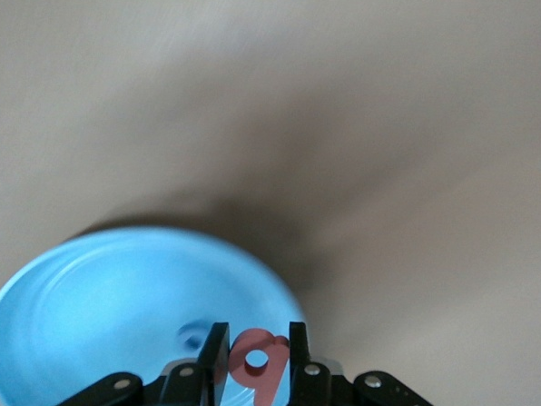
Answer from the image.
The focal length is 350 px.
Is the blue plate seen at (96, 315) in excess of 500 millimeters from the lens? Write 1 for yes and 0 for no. 0
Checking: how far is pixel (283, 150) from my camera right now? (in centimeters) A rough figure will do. Roughly 21 centimeters.
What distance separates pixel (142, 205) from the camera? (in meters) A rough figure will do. 0.21 meters, roughly.
